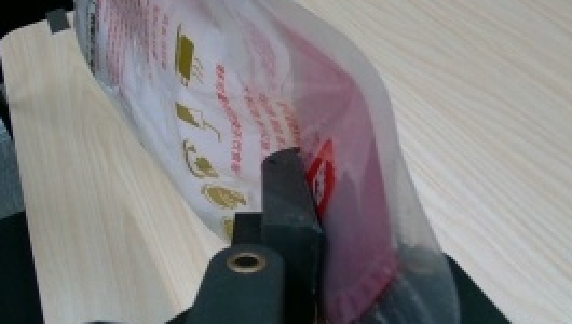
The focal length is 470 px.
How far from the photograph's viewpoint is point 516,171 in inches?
13.31

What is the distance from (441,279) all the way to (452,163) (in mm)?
297

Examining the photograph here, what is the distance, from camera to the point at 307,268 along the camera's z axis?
3.29 inches

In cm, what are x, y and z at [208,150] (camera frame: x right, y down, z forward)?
(-2.7, -0.4, 16.4)

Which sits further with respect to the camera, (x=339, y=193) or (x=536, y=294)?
(x=536, y=294)

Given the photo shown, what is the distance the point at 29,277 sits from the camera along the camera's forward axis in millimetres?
394

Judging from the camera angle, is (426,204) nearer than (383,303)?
No

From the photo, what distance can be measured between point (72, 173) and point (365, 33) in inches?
11.56

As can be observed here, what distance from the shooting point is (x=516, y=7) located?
46.7 cm

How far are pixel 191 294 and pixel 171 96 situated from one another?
163mm

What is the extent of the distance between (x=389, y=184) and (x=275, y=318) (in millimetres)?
29

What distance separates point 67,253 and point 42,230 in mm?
33

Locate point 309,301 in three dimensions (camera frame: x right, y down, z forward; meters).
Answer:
(0.004, 0.025, 0.085)

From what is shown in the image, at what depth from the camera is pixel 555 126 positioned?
36.4 cm

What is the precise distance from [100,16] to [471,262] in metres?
0.250

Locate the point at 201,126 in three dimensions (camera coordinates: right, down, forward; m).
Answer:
(-0.029, -0.012, 0.161)

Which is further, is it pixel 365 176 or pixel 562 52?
pixel 562 52

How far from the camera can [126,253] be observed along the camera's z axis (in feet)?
1.016

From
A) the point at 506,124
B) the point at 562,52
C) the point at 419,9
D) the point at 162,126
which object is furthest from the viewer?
the point at 419,9

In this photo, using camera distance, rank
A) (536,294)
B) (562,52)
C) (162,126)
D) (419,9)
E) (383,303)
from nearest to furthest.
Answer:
(383,303) < (162,126) < (536,294) < (562,52) < (419,9)

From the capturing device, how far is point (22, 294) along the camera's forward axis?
0.383m

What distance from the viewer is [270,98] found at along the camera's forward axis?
4.94 inches

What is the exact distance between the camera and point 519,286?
11.14 inches
